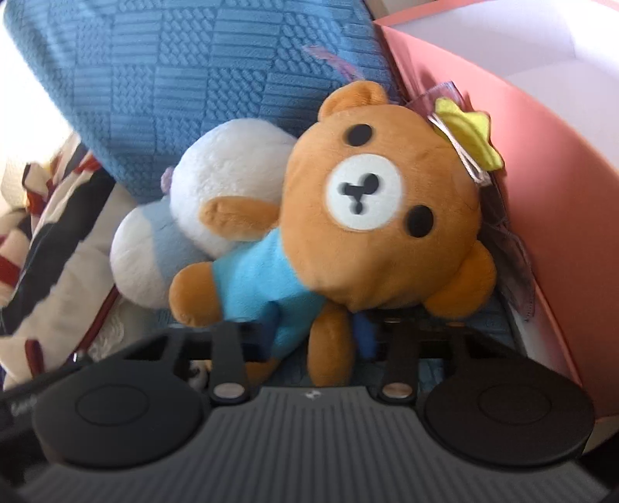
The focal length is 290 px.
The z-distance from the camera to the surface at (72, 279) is 232 millimeters.
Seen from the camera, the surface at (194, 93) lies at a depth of 235 millimeters.
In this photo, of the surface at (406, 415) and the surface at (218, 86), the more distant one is the surface at (218, 86).
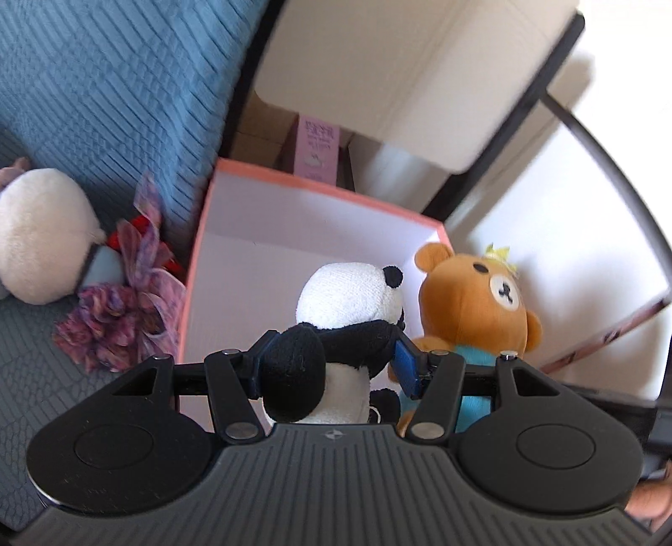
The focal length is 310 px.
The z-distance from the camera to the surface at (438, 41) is 284 millimeters.
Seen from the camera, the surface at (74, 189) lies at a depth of 219 millimeters.
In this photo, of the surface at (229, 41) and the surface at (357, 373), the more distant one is the surface at (229, 41).
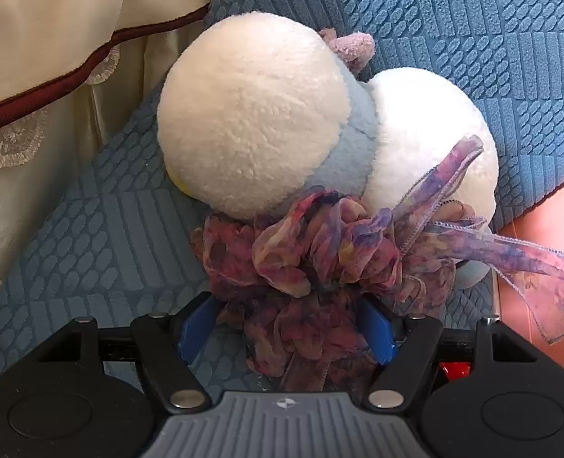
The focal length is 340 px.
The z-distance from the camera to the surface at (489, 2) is 161 millimeters.
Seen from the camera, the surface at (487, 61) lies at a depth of 199 millimeters.
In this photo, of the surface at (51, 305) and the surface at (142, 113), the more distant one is the surface at (142, 113).
